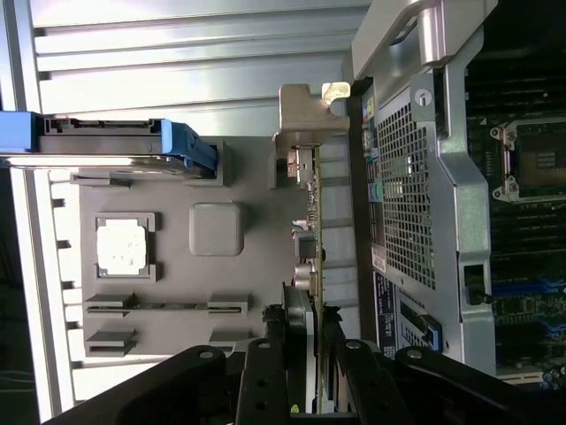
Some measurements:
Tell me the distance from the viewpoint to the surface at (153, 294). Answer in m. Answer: 0.329 m
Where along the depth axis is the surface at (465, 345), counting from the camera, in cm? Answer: 17.1 cm
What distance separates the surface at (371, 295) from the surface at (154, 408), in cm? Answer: 27.1 cm
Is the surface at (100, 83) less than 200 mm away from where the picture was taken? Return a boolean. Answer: False
